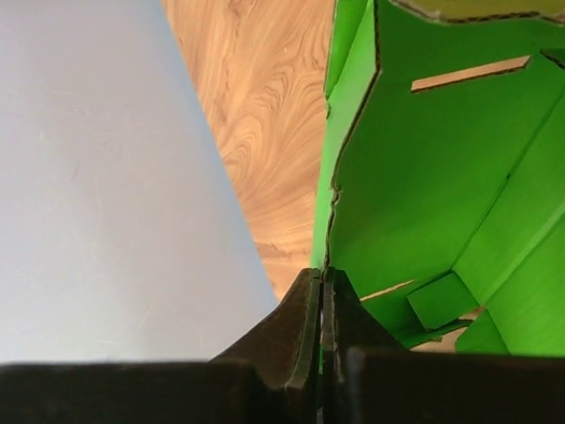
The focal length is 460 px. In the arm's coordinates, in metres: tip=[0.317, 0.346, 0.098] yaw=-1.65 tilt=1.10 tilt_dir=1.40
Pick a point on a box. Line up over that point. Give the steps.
Box: at (552, 208)
Going straight down, the gripper lands at: (480, 210)
Offset right in the image ≈ 0.018 m
Offset up in the image ≈ 0.011 m
Image right, in the arm's axes = (cos(yaw), sin(yaw)) = (cos(-1.65), sin(-1.65)) = (-0.079, -0.997)
Image up, in the arm's axes = (-sin(yaw), cos(yaw)) = (0.997, -0.079)
Move = offset right × image right + offset up × image up = 0.018 × (-0.079, -0.997) + 0.011 × (0.997, -0.079) = (0.010, -0.019) m
New position = tip + move = (0.317, 0.346) + (0.010, -0.019) = (0.327, 0.327) m
Length of the move = √(0.010² + (-0.019)²) = 0.021 m
Lined up to begin with (within 0.02 m)? 0.021 ≥ 0.02, so no
